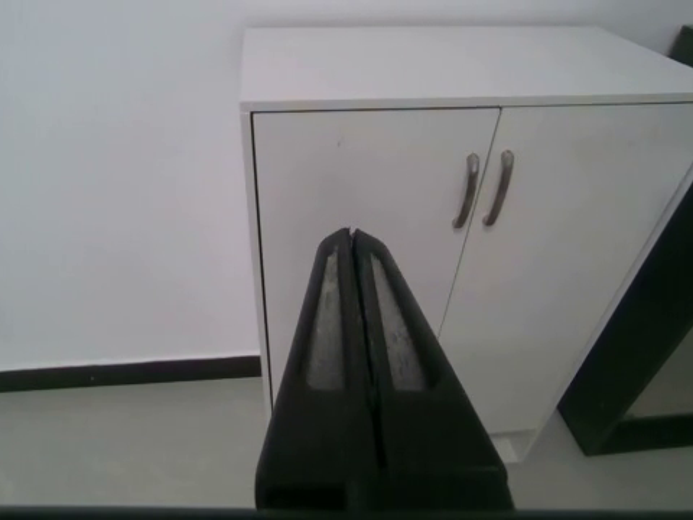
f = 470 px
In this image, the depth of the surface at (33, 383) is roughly 106 cm.
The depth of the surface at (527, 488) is 105 cm.
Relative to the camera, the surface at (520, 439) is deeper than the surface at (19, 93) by 36 cm.
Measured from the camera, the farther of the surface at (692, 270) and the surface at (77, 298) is the surface at (77, 298).
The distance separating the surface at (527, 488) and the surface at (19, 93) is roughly 122 cm.
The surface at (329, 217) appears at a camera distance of 55 cm.
